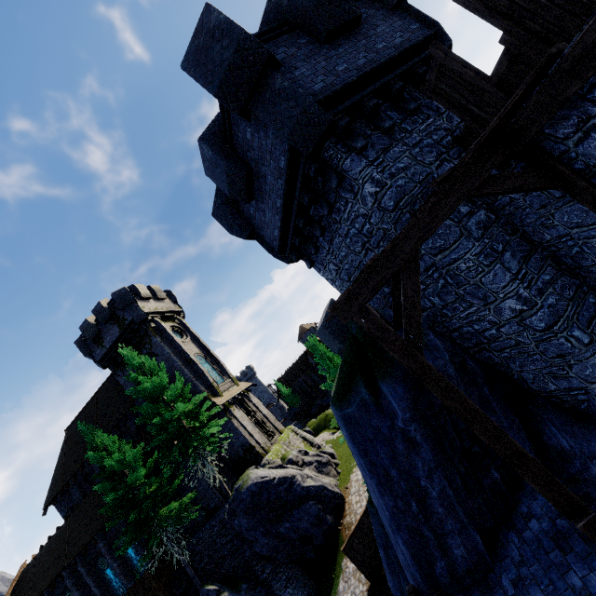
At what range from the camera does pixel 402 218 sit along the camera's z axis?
633cm

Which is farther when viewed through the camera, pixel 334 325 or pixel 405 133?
pixel 334 325

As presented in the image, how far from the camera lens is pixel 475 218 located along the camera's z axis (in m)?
6.19

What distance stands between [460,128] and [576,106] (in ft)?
14.7

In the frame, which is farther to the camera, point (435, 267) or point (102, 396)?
point (102, 396)

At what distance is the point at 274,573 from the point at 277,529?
3398mm

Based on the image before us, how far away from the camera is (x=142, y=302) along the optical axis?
29031 mm

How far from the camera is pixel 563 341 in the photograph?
551cm

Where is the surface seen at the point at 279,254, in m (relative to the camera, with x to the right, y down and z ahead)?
(-0.66, -1.58, 10.89)

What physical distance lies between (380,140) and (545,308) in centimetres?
481

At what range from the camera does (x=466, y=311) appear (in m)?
6.77

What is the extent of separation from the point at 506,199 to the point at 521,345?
3008 millimetres

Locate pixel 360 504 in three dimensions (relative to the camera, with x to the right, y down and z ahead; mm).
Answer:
(4150, 13617, 19672)

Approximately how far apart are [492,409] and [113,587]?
34142mm

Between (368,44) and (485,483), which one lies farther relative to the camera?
(368,44)

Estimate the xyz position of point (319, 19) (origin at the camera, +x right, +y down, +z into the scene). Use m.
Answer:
(0.50, -6.34, 6.77)

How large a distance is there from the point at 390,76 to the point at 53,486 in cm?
4310

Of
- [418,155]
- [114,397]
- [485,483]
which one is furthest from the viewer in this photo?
[114,397]

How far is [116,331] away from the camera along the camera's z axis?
1088 inches

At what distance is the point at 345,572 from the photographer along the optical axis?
16953 millimetres

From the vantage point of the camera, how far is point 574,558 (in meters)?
4.39

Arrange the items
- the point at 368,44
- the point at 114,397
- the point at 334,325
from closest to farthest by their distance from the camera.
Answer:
the point at 368,44, the point at 334,325, the point at 114,397

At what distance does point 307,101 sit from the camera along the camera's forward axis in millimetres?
6090
